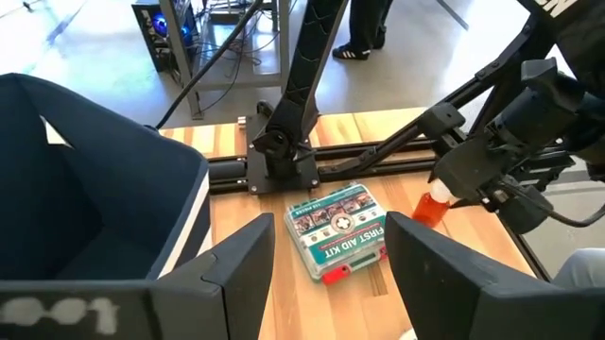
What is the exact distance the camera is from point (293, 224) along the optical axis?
1.534 ft

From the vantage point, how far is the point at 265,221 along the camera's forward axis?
0.097 meters

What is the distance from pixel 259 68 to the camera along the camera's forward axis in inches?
77.76

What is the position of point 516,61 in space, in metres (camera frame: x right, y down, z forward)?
(0.301, -0.158, 0.430)

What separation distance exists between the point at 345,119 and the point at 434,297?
0.639 metres

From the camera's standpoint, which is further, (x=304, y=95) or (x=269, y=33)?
(x=269, y=33)

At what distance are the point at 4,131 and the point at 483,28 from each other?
337.2cm

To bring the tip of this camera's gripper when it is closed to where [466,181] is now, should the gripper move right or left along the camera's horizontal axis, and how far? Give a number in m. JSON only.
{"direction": "right", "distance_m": 0.163}

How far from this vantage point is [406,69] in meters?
2.303

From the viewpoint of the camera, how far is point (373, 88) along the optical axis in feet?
7.027

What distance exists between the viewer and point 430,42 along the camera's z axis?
259.9 cm

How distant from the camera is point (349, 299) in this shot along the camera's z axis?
0.438 meters

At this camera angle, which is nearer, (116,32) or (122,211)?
(122,211)

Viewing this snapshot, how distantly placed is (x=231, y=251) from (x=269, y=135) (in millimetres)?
405

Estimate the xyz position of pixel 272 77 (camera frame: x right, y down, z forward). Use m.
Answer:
(-0.199, -0.591, 1.898)

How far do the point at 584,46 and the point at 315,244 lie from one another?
13.93 inches

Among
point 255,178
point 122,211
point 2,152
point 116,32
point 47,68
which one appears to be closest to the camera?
point 2,152

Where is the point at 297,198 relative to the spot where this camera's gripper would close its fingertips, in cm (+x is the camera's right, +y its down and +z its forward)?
(-2.4, 2.7, 44.3)

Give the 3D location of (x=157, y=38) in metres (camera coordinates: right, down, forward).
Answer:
(-1.006, -0.922, 2.072)

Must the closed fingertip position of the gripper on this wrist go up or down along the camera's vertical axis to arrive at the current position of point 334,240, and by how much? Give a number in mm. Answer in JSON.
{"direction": "down", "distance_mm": 79}

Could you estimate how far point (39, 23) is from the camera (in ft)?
8.874

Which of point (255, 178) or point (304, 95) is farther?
point (255, 178)

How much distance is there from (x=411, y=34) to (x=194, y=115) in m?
2.013

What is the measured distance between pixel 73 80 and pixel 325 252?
99.67 inches

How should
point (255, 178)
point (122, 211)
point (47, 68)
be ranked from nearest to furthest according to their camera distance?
point (122, 211), point (255, 178), point (47, 68)

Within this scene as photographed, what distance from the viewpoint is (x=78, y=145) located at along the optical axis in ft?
1.189

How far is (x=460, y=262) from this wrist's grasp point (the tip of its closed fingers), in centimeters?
4.8
